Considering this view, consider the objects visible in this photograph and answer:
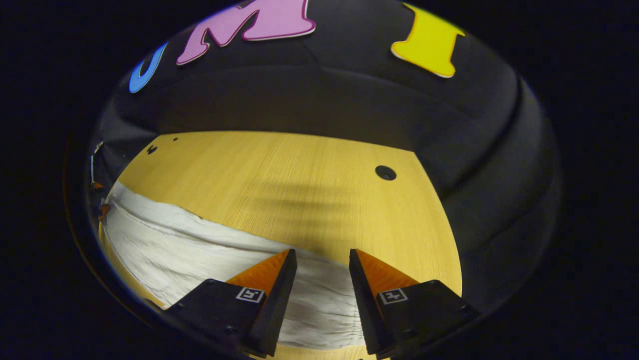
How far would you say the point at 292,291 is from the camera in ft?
0.514

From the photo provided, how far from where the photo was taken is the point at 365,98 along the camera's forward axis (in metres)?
0.324

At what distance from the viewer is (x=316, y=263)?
19.2 centimetres

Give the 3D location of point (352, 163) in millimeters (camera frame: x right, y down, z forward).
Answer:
(80, -58, 389)

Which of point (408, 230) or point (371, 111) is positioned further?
point (371, 111)

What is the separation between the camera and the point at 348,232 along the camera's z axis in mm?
242

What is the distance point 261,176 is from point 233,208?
98 mm

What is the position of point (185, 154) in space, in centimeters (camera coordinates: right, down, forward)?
(-40.2, -9.8, 34.3)

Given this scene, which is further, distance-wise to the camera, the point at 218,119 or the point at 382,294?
the point at 218,119

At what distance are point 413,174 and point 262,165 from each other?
1.288ft

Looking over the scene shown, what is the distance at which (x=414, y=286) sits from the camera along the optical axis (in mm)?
61

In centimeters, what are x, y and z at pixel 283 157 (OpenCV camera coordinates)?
(-8.9, -7.1, 37.1)

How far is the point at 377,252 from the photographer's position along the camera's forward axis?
0.216 metres

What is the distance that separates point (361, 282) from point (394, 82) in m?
0.410

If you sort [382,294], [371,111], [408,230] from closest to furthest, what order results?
1. [382,294]
2. [408,230]
3. [371,111]

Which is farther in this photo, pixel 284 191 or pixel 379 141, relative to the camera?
pixel 379 141

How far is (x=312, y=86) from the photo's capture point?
1.006ft

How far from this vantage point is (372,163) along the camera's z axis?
400 millimetres

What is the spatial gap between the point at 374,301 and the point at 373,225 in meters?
0.206

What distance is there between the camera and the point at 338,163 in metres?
0.380

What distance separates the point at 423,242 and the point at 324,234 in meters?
0.187

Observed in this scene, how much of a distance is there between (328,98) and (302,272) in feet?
1.310

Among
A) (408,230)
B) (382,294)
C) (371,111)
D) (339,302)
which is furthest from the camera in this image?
(371,111)
